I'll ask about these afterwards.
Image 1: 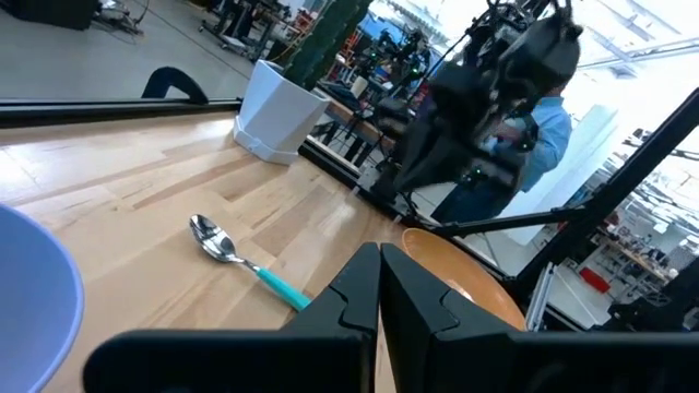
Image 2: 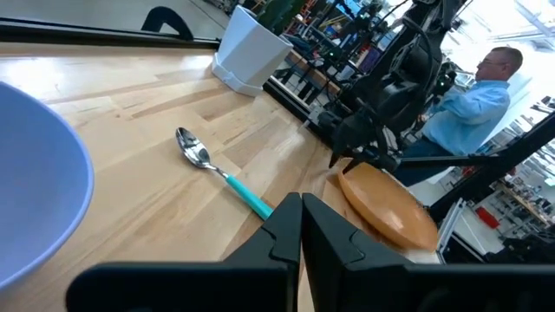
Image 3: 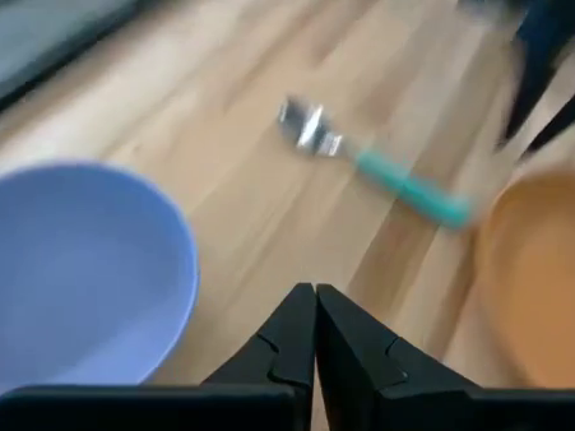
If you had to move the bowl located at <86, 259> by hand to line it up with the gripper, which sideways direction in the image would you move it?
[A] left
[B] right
B
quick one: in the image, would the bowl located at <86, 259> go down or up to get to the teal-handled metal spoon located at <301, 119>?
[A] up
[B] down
A
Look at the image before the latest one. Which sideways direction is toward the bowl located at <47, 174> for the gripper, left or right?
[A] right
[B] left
B
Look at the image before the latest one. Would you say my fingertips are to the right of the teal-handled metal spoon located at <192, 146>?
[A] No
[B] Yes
B
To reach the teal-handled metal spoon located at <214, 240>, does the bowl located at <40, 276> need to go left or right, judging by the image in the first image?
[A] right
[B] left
A
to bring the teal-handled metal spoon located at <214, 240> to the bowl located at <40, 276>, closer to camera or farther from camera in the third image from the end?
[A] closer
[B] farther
A
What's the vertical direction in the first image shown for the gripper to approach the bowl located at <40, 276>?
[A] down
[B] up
A
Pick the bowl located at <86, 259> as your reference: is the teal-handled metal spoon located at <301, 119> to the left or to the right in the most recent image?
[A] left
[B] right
B
